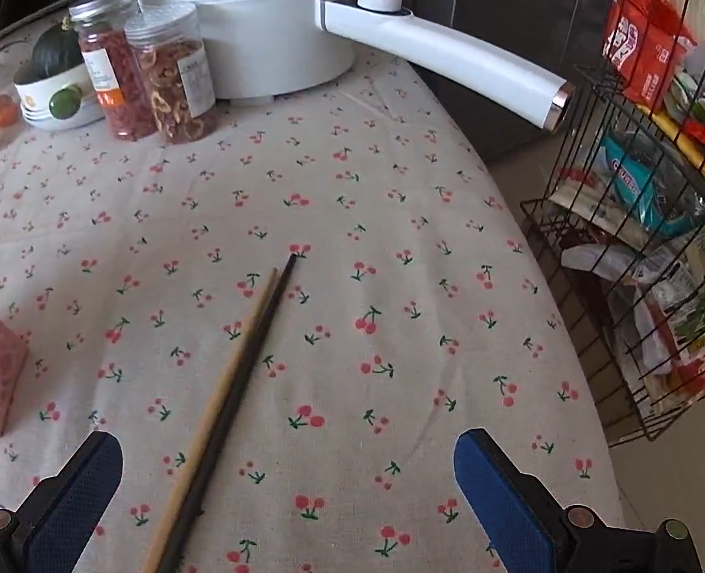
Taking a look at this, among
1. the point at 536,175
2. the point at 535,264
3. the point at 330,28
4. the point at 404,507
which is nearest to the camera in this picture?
the point at 404,507

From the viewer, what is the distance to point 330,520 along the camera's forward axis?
162 mm

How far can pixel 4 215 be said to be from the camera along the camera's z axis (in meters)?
0.258

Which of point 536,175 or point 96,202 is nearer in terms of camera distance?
point 96,202

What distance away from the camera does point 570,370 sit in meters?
0.213

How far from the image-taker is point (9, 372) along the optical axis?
0.174 metres

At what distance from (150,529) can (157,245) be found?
0.600 feet

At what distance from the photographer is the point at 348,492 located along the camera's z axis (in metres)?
0.171

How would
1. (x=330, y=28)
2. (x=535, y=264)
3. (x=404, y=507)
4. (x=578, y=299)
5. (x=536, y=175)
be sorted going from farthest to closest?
(x=536, y=175) > (x=578, y=299) > (x=330, y=28) > (x=535, y=264) > (x=404, y=507)

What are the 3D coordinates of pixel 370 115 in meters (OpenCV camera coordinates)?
(0.021, -0.159, 0.350)

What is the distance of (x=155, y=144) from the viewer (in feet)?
1.035

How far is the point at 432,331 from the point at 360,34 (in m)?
0.236

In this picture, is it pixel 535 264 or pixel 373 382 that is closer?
pixel 373 382

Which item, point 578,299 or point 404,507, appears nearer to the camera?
point 404,507

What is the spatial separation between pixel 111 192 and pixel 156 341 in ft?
0.500

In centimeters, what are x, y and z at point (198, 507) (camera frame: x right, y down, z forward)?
(-7.0, 10.5, 15.8)

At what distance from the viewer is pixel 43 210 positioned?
0.262 meters

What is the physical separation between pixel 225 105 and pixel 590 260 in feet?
1.306

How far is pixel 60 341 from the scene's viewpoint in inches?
7.90

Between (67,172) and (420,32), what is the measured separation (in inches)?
12.84

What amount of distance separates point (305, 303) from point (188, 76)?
20.7 cm

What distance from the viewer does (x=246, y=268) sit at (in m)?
0.243

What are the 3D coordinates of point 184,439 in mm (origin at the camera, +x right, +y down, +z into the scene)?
(-83, 77, 178)
